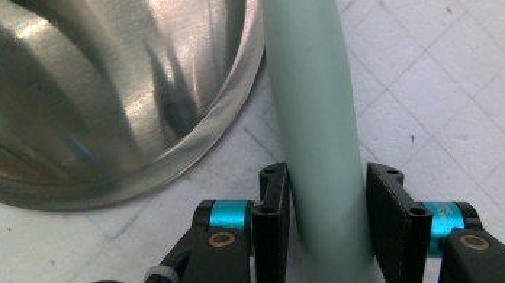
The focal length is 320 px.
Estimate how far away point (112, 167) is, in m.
0.110
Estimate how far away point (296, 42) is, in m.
0.093
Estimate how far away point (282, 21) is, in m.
0.094
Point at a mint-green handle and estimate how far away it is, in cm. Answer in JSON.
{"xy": [305, 39], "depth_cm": 9.3}
